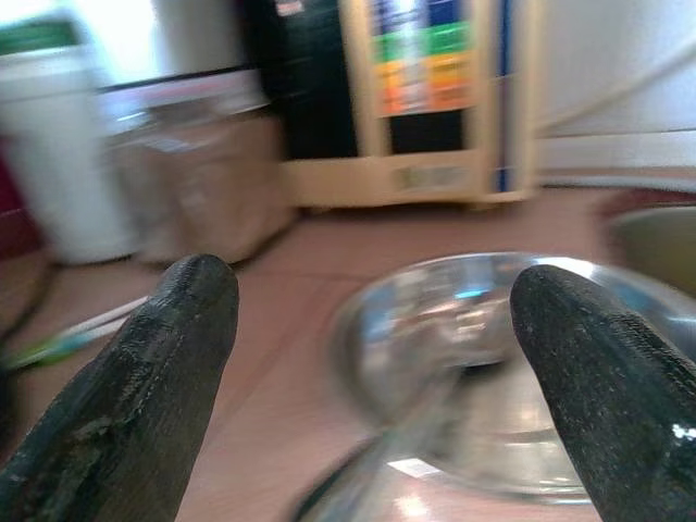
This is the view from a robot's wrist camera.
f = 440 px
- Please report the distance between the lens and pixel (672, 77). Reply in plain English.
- The z-distance from the camera to pixel (672, 77) is 16.3 inches.
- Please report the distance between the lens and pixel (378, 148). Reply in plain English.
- The z-distance from the camera to pixel (378, 148) is 14.2 inches.
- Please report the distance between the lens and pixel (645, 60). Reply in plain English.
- The z-distance from the camera to pixel (645, 60) is 16.3 inches.
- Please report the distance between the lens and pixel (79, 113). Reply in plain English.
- The z-distance from the camera to pixel (79, 113) is 13.5 inches.
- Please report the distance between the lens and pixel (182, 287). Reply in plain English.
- The z-distance from the camera to pixel (182, 287) is 3.3 inches.
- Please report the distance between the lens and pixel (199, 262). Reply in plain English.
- The z-distance from the camera to pixel (199, 262) is 3.7 inches.
